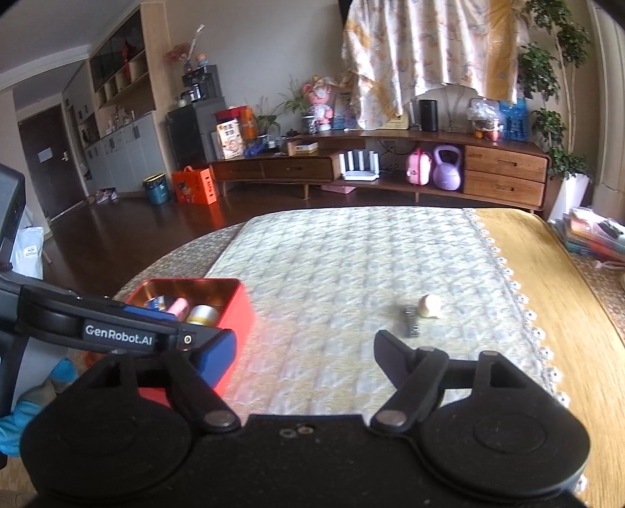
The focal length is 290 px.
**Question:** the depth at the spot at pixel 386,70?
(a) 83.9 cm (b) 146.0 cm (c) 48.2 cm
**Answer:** b

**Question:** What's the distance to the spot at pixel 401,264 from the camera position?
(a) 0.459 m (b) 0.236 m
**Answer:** a

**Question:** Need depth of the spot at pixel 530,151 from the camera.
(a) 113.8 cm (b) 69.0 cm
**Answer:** a

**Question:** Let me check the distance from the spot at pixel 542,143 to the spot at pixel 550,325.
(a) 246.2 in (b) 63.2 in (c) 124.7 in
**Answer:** b

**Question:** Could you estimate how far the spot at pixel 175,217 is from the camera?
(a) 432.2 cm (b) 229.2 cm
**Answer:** b

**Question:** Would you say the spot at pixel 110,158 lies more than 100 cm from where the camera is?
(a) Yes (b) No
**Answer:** a

